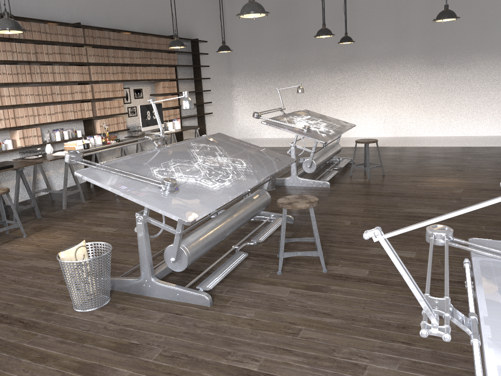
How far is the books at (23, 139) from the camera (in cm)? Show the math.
Endpoints: (20, 129), (23, 146)
True size ≈ 22.7 cm
Size in the image = √((23 - 20)² + (146 - 129)²) = 17 px
Focal length ≈ 430 px
Depth = focal length · true size / size in the image = 430 · 22.7 / 17 = 574.2 cm
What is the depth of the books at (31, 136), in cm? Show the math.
Endpoints: (29, 128), (32, 145)
True size ≈ 22.9 cm
Size in the image = √((32 - 29)² + (145 - 128)²) = 17 px
Depth = focal length · true size / size in the image = 430 · 22.9 / 17 = 579.2 cm
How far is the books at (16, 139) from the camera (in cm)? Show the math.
Endpoints: (16, 130), (18, 147)
True size ≈ 23.0 cm
Size in the image = √((18 - 16)² + (147 - 130)²) = 17 px
Depth = focal length · true size / size in the image = 430 · 23.0 / 17 = 581.8 cm
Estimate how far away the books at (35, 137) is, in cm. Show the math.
Endpoints: (33, 127), (35, 145)
True size ≈ 23.5 cm
Size in the image = √((35 - 33)² + (145 - 127)²) = 18 px
Depth = focal length · true size / size in the image = 430 · 23.5 / 18 = 561.4 cm
